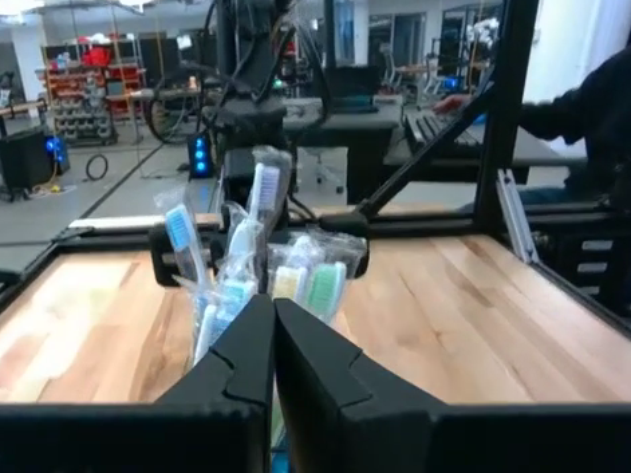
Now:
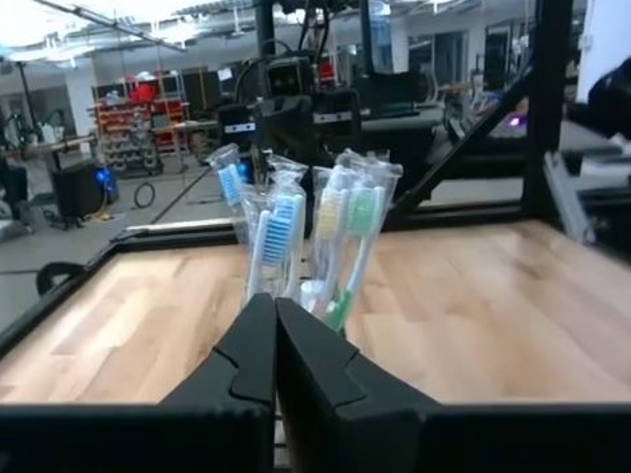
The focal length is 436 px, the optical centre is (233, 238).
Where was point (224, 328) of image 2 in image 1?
[172, 355]
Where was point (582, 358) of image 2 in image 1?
hidden
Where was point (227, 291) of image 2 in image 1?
[177, 307]
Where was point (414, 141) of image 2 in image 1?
[372, 144]
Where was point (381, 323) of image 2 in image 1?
hidden
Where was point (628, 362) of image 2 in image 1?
hidden
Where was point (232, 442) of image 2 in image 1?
on the gripper
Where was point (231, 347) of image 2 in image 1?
on the gripper
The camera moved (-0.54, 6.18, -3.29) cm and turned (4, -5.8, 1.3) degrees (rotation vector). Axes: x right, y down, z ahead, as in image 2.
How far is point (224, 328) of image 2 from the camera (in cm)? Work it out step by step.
In image 1: (172, 355)
Lens distortion: small
With the camera's turn undone = (172, 355) rotated by (-4, 5.8, -1.3) degrees = (219, 388)
Disparity in y = 388 - 328 = 60 px
Pixels from centre = 388 - 238 = 150 px
Depth = (focal length × move down - pixels from centre × move ahead) / disparity = (436 × 6.18 - 150 × (-3.29)) / 60 = (2694.48 - (-493.5)) / 60 = 3187.98 / 60 = 53.1 cm
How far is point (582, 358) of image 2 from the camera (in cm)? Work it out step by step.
In image 1: hidden, so can't triangulate
Depth by eye ≈ 39.3 cm
